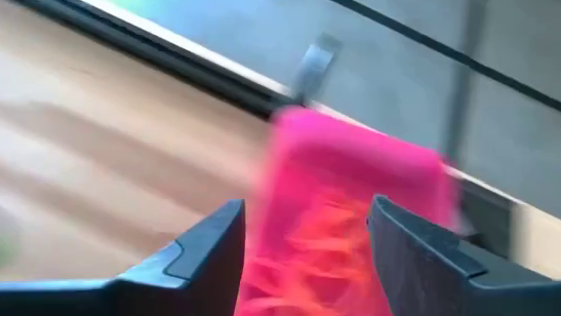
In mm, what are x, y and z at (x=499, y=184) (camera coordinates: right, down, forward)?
(939, 112, 1417)

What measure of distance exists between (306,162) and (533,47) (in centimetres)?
223.3

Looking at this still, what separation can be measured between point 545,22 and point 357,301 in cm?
252.7

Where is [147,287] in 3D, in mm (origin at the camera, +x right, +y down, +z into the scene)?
(-17, 17, 42)

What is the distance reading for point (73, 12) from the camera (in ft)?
0.898

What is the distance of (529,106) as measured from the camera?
167.0 cm

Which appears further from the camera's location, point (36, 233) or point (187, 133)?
point (187, 133)

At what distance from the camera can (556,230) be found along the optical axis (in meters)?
0.314

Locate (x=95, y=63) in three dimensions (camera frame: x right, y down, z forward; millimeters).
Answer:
(-154, -79, 275)

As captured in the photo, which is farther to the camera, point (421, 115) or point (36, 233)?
point (421, 115)

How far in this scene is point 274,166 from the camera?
0.254 m

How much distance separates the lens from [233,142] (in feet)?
0.906

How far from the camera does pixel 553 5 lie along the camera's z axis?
2091 millimetres

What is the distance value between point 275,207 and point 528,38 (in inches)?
90.53

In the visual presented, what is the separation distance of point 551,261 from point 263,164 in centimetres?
27.5

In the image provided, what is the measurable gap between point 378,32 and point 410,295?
5.650 ft

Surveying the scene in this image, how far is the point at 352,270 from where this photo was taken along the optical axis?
0.250 m

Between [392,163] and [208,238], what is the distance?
0.193 meters

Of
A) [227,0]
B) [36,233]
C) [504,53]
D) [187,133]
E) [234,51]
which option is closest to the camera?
[36,233]

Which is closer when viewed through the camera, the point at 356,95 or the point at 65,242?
the point at 65,242

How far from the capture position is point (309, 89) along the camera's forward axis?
270mm

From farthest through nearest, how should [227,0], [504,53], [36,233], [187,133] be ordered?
[504,53]
[227,0]
[187,133]
[36,233]

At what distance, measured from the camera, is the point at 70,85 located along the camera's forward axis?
0.263 meters
